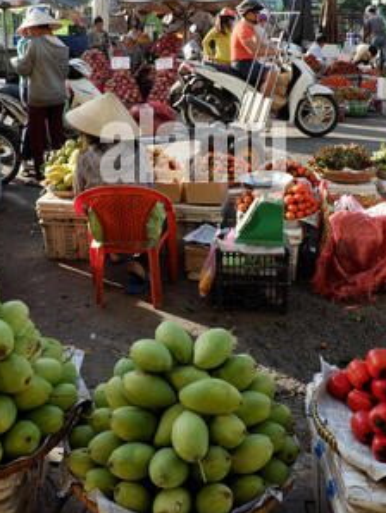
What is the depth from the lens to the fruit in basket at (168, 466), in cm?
184.5
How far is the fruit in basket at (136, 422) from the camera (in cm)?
198.4
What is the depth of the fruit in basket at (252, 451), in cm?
196.7
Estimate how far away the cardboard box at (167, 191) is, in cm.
497.7
